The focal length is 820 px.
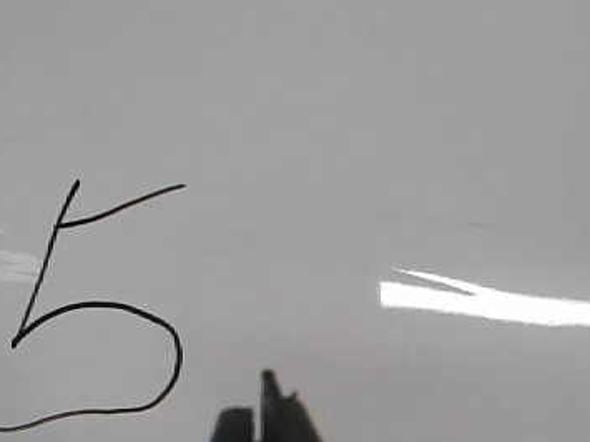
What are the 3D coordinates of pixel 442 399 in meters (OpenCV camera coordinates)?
(0.065, 0.079, 0.366)

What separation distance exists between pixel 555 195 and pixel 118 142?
0.691 ft

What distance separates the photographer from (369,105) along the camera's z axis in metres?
0.40

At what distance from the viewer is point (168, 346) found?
0.39 metres

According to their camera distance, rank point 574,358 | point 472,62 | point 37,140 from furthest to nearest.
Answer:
point 37,140, point 472,62, point 574,358

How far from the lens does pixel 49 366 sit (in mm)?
400

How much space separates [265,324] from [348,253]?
2.03 inches

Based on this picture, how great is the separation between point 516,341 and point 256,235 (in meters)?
0.13

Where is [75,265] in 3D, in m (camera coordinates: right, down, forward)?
(-0.110, 0.022, 0.406)

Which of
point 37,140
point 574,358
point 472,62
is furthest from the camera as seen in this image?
point 37,140

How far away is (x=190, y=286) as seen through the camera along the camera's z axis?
394mm

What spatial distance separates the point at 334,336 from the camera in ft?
1.24

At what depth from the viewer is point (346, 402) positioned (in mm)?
373

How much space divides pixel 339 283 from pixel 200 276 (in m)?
0.07

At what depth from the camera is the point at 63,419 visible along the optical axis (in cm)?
39.5

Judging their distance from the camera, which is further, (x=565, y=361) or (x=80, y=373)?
(x=80, y=373)

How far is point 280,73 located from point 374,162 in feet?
0.21

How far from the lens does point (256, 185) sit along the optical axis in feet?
1.30

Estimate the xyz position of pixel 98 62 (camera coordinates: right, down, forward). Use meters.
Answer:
(-0.101, -0.082, 0.420)

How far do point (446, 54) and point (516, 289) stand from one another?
11.5 cm

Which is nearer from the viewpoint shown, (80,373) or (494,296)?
(494,296)

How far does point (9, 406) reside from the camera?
15.78 inches

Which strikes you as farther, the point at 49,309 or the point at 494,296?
the point at 49,309
